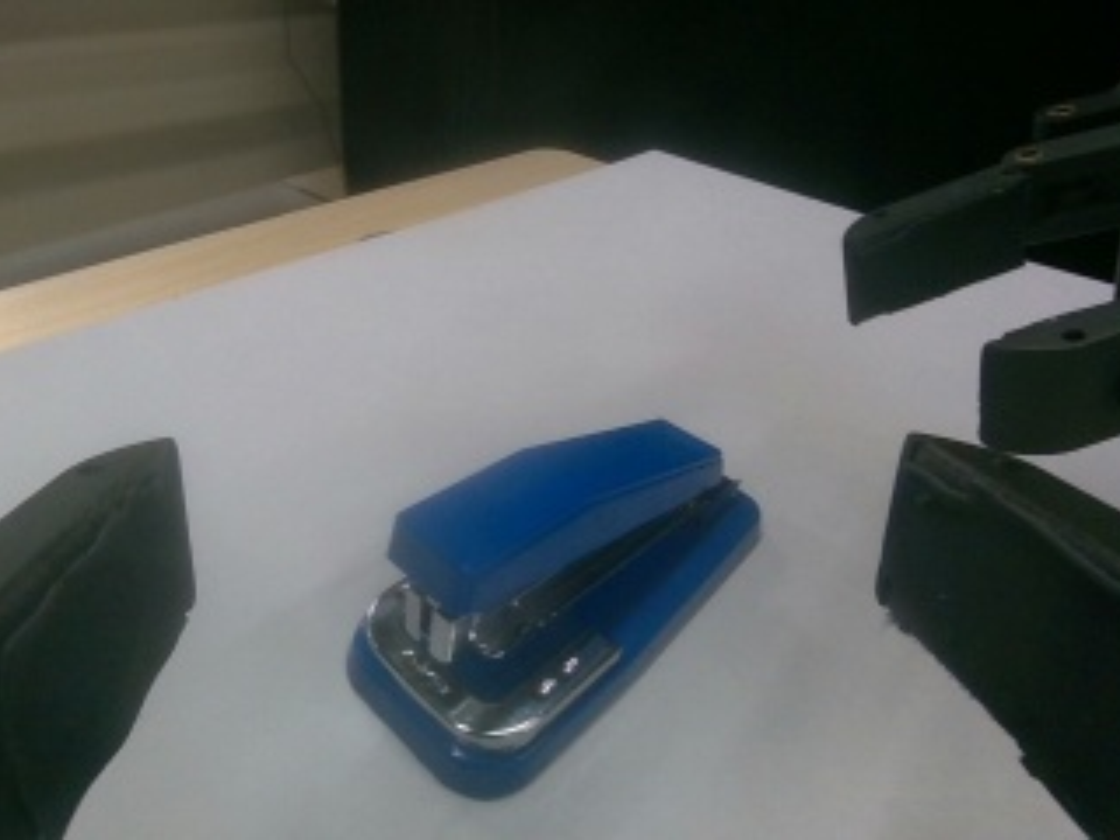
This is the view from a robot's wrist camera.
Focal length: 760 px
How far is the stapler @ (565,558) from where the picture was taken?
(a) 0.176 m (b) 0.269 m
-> a
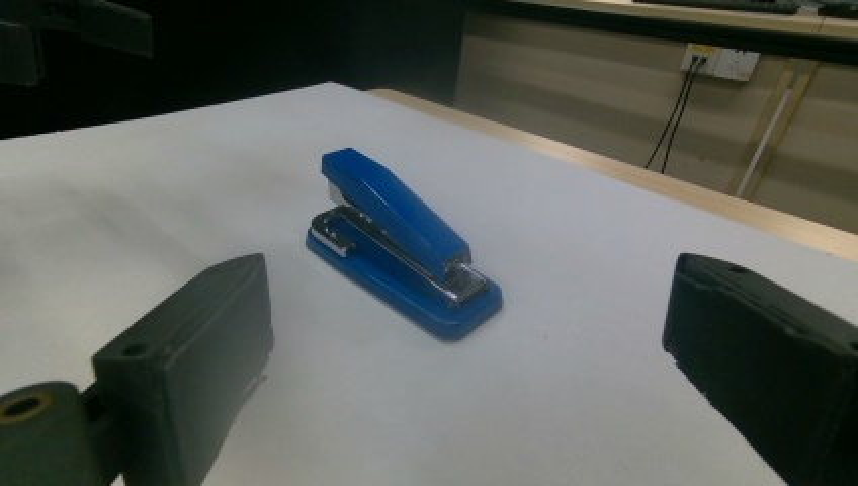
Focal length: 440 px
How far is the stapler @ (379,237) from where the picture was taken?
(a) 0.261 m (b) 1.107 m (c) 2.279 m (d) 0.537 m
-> a
